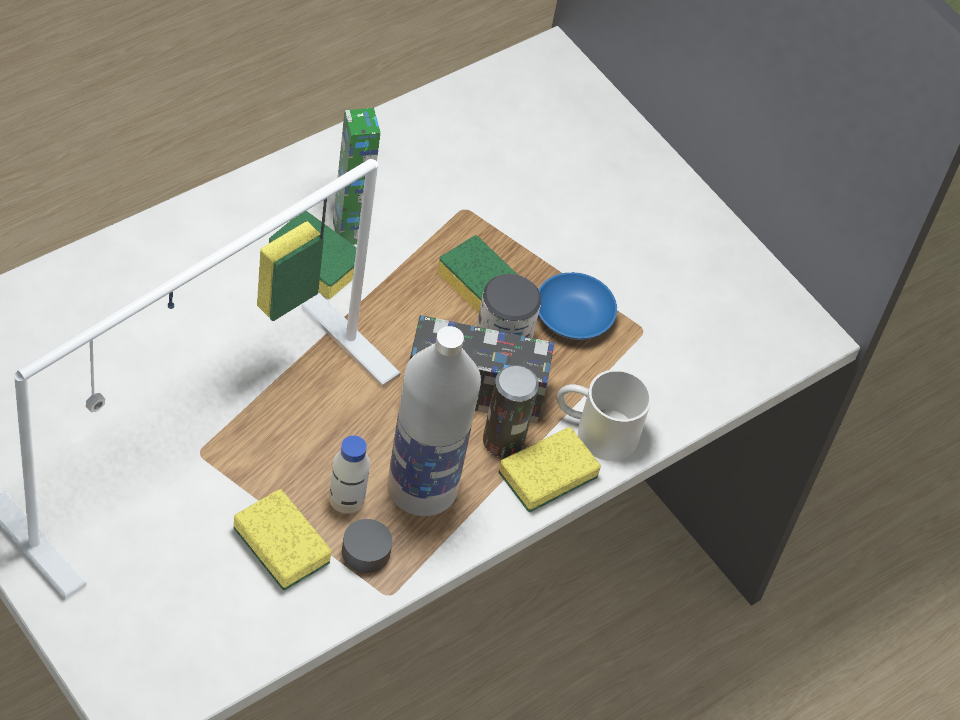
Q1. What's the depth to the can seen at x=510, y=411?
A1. 264 centimeters

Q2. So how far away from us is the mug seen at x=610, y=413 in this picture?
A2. 278 centimeters

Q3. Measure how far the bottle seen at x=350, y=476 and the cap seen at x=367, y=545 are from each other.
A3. 9 centimeters

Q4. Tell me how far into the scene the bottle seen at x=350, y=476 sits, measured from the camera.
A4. 258 centimeters

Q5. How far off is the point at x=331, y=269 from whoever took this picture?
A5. 282 centimeters

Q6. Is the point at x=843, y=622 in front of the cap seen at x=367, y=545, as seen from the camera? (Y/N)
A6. N

